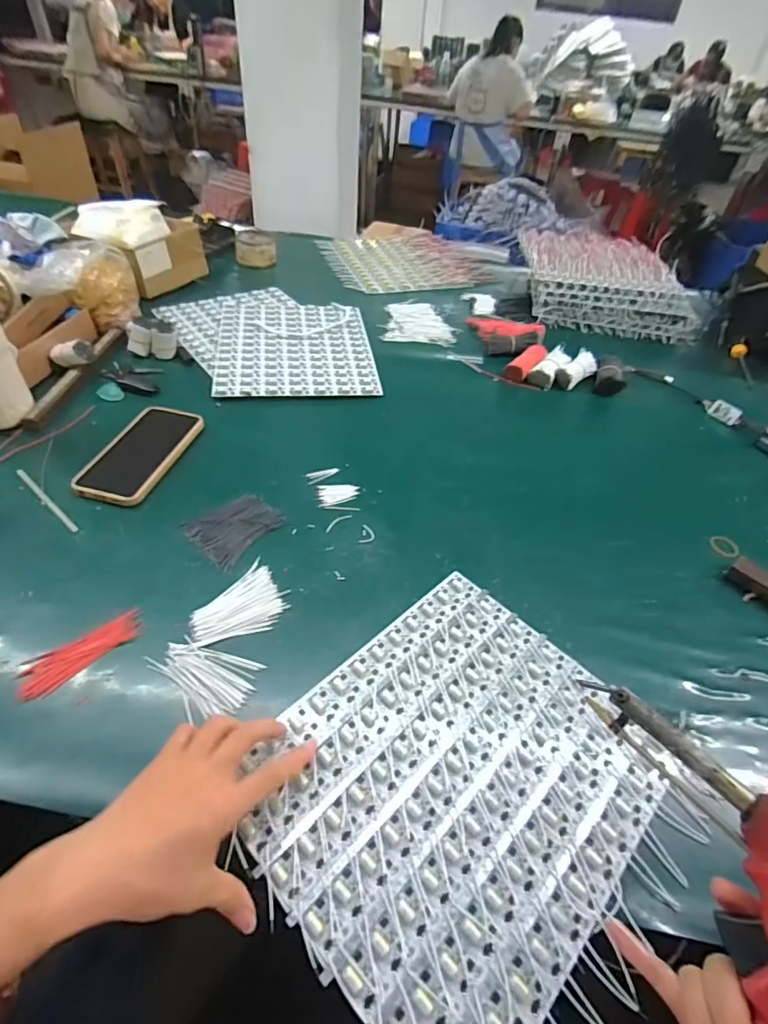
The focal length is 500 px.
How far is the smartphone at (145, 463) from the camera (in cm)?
60.4
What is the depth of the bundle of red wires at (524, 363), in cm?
82.5
